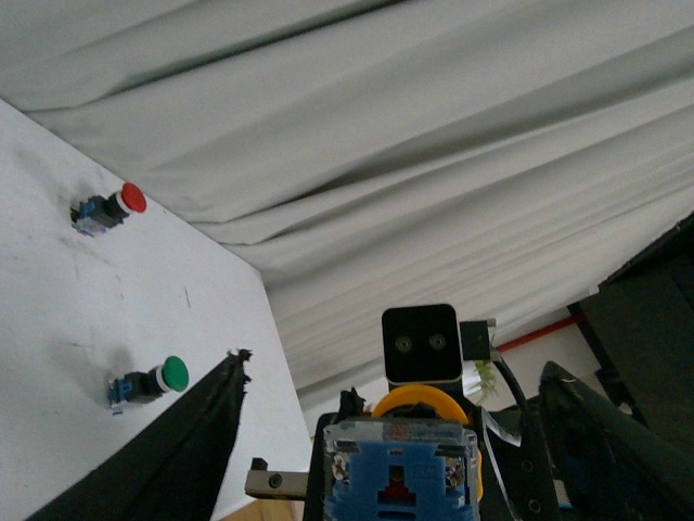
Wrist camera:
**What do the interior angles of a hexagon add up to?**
The interior angles of a hexagon add up to 720 degrees.

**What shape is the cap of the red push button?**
Round, like a disc

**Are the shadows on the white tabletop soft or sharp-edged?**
Soft

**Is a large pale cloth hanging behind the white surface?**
Yes, a large pale cloth hangs behind it.

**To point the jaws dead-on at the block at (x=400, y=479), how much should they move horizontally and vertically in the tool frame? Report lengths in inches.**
Right: 0.1 inches, then down: 0.8 inches

